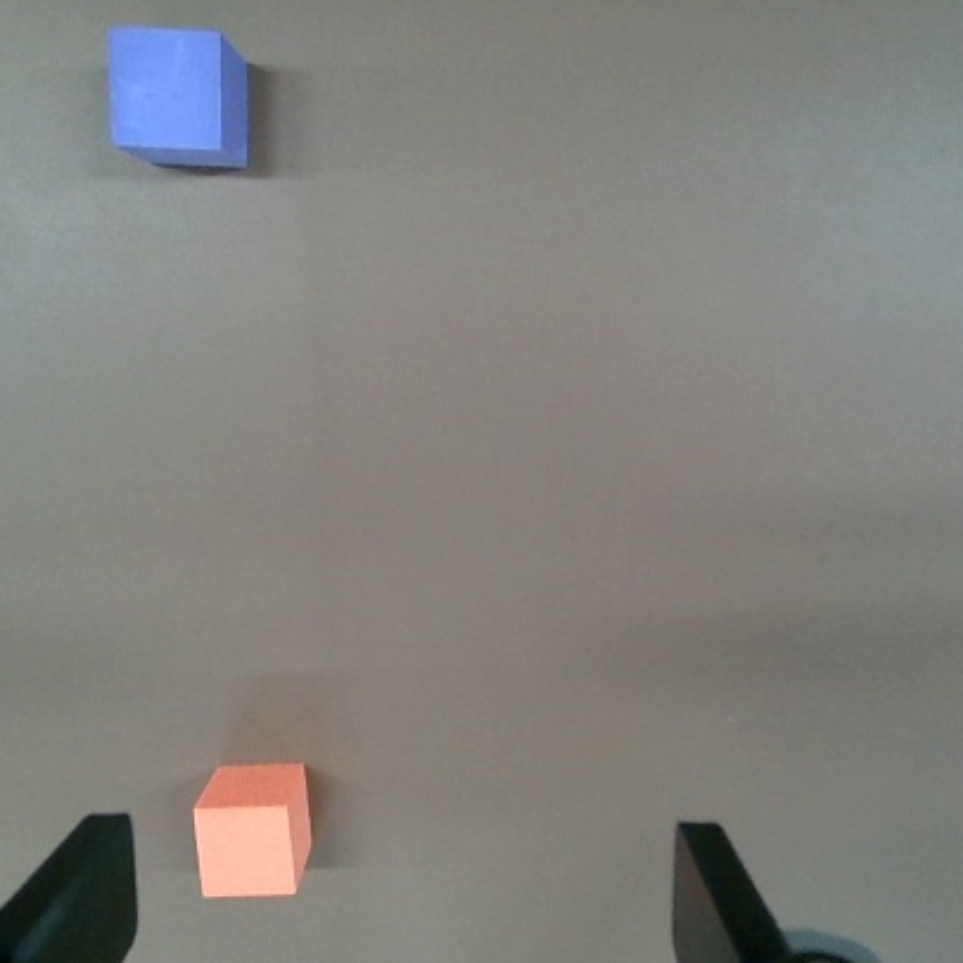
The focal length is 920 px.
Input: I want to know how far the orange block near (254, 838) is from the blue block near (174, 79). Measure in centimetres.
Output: 44.8 cm.
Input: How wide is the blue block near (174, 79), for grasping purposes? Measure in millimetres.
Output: 72 mm.
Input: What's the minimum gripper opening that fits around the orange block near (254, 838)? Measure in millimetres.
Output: 73 mm.
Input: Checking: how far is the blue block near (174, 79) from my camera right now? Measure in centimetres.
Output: 48.5 cm.
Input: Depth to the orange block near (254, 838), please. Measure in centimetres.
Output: 57.9 cm.
